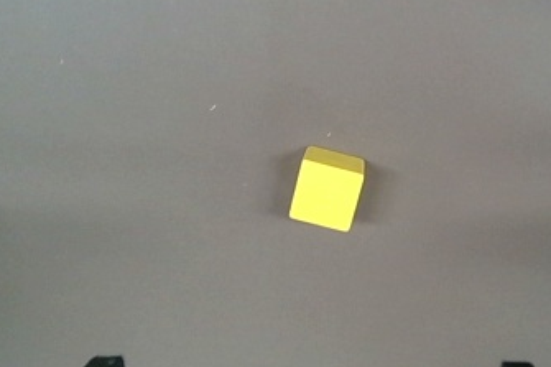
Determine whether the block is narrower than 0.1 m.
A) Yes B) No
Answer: A
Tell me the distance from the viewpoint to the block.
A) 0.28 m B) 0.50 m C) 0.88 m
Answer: B
